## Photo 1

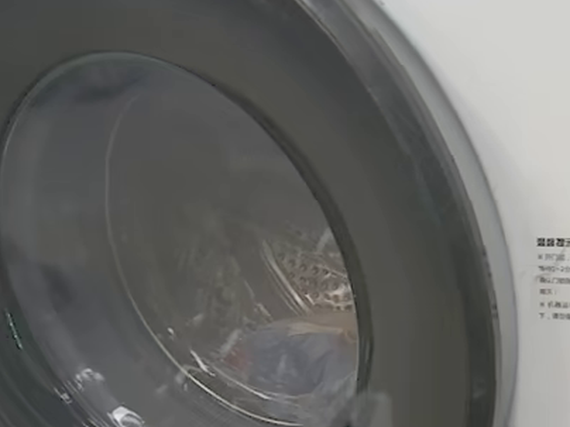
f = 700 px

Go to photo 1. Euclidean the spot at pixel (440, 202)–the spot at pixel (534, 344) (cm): 9.8
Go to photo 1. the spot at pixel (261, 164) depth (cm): 46.8
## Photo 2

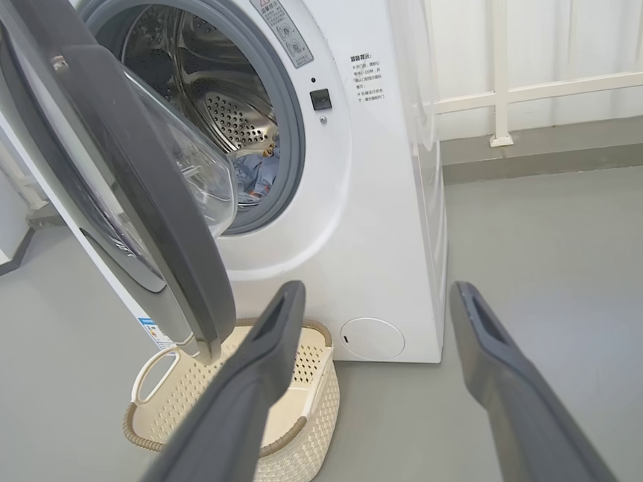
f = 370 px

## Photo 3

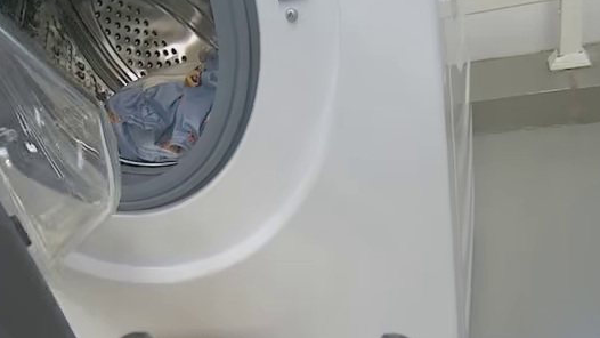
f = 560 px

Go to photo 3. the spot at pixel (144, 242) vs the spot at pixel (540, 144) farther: spot at pixel (540, 144)
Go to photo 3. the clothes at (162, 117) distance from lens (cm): 57.4
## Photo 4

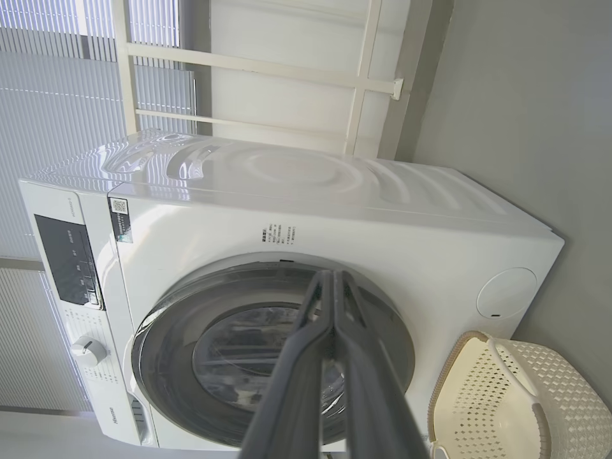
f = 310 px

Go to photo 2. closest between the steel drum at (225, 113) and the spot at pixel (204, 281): spot at pixel (204, 281)
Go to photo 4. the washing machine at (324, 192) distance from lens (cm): 50.4
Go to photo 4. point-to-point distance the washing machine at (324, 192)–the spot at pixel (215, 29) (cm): 92.7
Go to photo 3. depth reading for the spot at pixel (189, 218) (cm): 51.6
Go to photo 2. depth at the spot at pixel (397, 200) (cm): 43.2
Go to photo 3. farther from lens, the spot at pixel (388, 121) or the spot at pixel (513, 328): spot at pixel (513, 328)
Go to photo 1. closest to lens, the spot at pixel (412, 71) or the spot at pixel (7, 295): spot at pixel (412, 71)
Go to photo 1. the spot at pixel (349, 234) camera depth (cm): 37.6
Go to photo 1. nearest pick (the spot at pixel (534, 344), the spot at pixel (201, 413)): spot at pixel (534, 344)
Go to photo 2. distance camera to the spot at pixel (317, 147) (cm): 44.5
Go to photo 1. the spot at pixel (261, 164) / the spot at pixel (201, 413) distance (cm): 19.7
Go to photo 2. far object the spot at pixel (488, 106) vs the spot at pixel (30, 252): spot at pixel (30, 252)
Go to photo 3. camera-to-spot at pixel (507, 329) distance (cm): 65.2
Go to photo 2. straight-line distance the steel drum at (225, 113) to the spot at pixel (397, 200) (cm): 48.7
